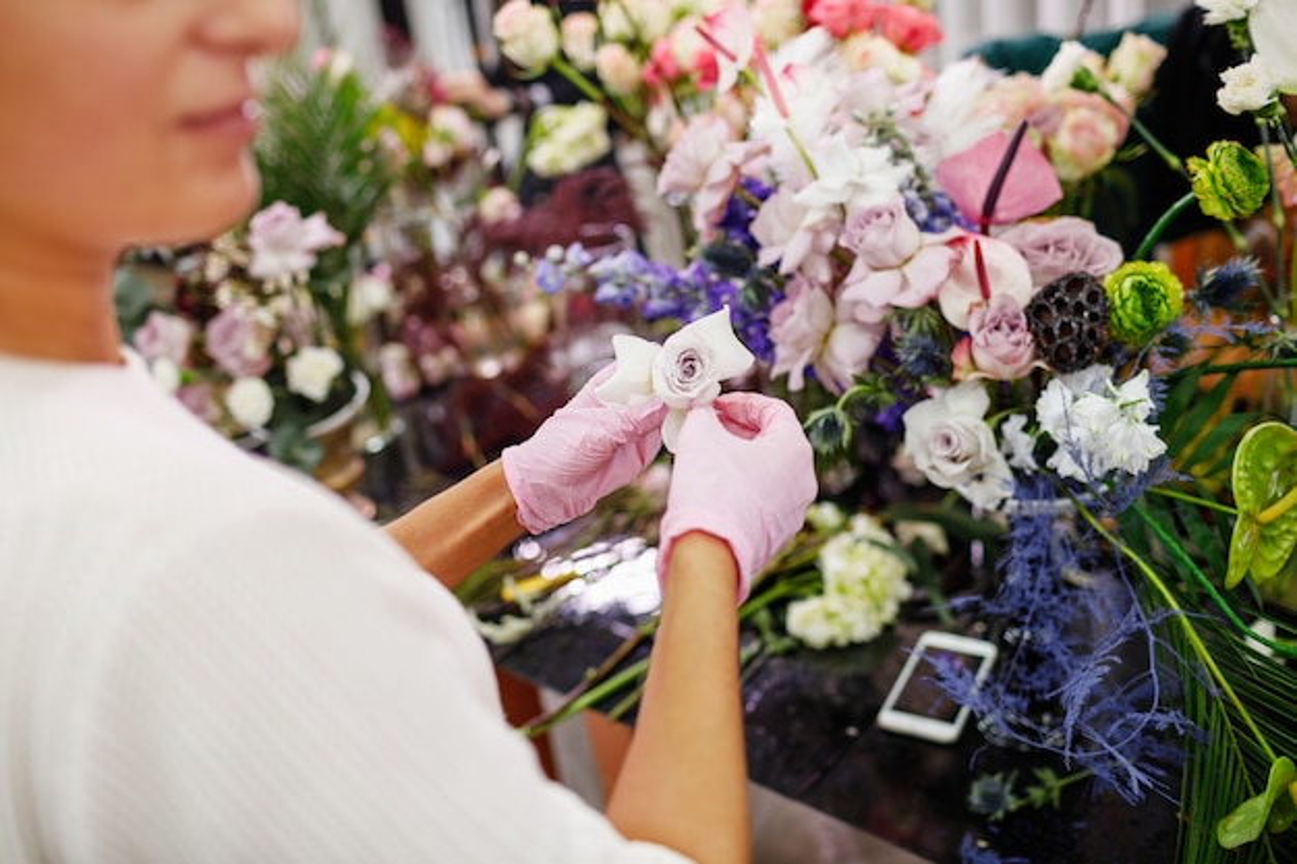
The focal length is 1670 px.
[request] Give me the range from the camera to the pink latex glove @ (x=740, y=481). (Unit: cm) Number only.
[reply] 90.9
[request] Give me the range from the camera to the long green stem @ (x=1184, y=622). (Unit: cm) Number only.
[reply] 102.0
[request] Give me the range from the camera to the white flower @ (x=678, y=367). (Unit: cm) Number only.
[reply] 95.7
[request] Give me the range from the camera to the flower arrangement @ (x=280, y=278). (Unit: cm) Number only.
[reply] 197.4
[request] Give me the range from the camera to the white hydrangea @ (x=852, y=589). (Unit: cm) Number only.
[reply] 139.9
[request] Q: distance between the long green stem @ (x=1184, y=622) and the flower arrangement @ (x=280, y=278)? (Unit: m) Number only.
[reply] 1.258
